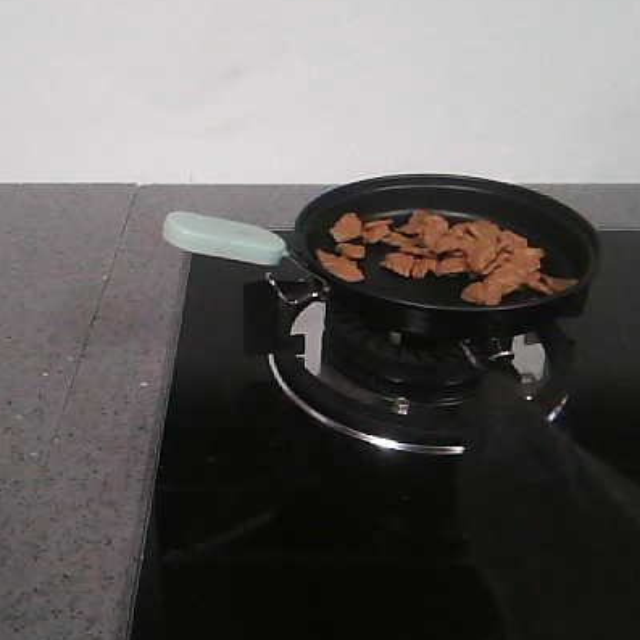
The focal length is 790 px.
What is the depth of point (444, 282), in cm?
44.0
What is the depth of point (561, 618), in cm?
8.7
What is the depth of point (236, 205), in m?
0.682
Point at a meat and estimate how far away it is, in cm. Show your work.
Pixel: (479, 250)
Edges: (332, 235), (542, 272)
Size in the image = sqrt((542 - 332)^2 + (272 - 235)^2) = 213 px
Real size ≈ 12.1 cm
Depth = focal length * real size / size in the image = 790 * 12.1 / 213 = 44.9 cm
